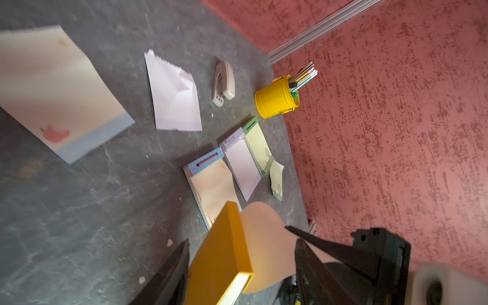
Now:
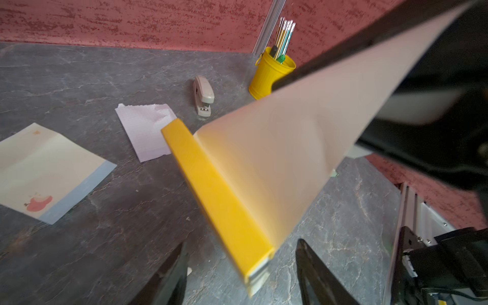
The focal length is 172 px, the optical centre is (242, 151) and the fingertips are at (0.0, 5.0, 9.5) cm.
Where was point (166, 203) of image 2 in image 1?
[167, 178]
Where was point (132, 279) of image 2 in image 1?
[128, 238]
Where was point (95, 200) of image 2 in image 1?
[109, 151]
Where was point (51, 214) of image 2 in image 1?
[67, 150]
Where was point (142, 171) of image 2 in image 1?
[155, 138]
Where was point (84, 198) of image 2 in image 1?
[99, 145]
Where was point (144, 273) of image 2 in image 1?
[138, 234]
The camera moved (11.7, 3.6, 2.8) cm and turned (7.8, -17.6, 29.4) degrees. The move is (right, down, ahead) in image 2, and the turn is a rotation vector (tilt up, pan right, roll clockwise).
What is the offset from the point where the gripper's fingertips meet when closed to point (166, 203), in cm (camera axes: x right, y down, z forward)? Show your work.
Match in image 1: (167, 178)
Lens distortion: small
Corrected for the turn = (167, 178) rotated by (-7.8, 17.6, -29.4) degrees = (248, 219)
Parallax in x = 248 - 166 = 82 px
Pixels from centre = 248 - 242 = 6 px
Depth = (focal length * move right - pixels from centre * move ahead) / parallax = (172 * 11.7 - 6 * 2.8) / 82 = (2012.4 - 16.8) / 82 = 1995.6 / 82 = 24.3 cm
Right of the camera: about -10.7 cm
Down from the camera: about 6.9 cm
Offset = (right, down, depth) - fingertips = (-10.7, 6.9, 24.3) - (0.0, 5.0, 9.5) = (-10.7, 1.9, 14.8) cm
Between the fingers? no
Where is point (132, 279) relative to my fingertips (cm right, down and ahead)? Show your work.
Match in image 1: (128, 238)
Lens distortion: small
Corrected for the turn = (128, 238) rotated by (-7.8, 17.6, -29.4) degrees = (243, 291)
Parallax in x = 243 - 132 = 111 px
Pixels from centre = 243 - 242 = 1 px
Depth = (focal length * move right - pixels from centre * move ahead) / parallax = (172 * 11.7 - 1 * 2.8) / 111 = (2012.4 - 2.8) / 111 = 2009.6 / 111 = 18.1 cm
Right of the camera: about -11.6 cm
Down from the camera: about 12.7 cm
Offset = (right, down, depth) - fingertips = (-11.6, 12.7, 18.1) - (0.0, 5.0, 9.5) = (-11.6, 7.7, 8.6) cm
Between the fingers? no
